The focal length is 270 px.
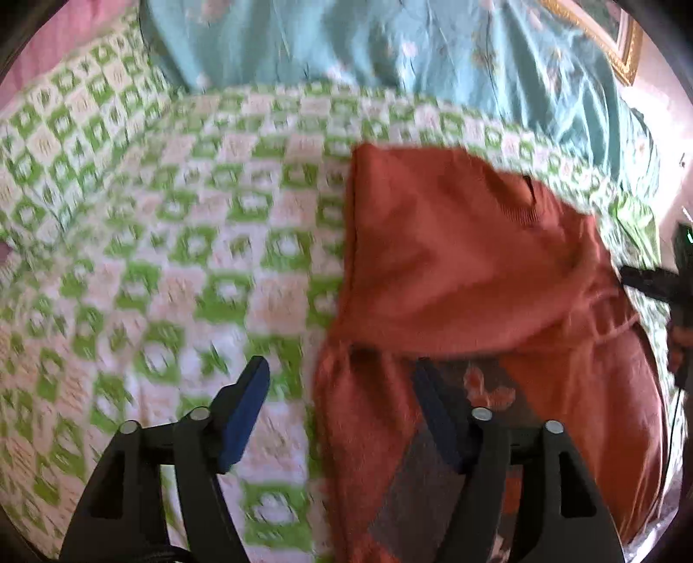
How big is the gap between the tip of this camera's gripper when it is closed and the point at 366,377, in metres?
0.034

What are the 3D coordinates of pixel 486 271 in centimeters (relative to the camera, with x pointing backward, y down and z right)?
(-21.4, -1.7, 12.9)

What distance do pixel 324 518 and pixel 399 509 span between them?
42 mm

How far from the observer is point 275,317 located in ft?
0.575

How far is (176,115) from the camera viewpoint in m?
0.273

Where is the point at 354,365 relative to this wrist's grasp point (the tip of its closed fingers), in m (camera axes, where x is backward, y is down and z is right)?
(-0.028, 0.011, 0.008)

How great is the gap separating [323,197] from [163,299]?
0.168m

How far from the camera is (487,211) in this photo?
0.255 meters

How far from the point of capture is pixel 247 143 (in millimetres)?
260

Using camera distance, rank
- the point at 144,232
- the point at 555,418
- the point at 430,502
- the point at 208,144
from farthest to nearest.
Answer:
the point at 208,144 > the point at 144,232 > the point at 555,418 > the point at 430,502

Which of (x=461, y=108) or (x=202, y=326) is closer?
(x=202, y=326)

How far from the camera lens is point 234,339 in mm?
162

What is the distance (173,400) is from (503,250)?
0.998ft

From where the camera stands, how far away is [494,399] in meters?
0.154

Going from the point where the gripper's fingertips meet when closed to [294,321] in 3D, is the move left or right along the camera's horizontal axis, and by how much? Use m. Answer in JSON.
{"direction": "left", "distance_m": 0.031}

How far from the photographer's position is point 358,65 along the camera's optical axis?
0.291 metres

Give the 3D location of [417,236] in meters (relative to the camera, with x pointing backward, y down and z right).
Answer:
(-0.217, -0.046, 0.064)

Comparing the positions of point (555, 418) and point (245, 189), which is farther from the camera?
point (245, 189)

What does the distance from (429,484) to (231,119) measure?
0.416m

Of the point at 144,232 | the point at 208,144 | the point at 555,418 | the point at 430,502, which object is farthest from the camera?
the point at 208,144

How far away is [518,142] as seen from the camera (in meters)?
0.320

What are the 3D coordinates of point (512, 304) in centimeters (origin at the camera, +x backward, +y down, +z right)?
(-20.0, 1.2, 14.9)

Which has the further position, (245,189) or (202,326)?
(245,189)

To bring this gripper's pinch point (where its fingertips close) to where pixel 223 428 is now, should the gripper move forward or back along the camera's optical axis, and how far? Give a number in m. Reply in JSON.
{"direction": "back", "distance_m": 0.065}

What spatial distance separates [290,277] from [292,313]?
3.1 centimetres

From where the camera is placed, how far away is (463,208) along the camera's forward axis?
24.9cm

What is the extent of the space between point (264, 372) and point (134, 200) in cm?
26.0
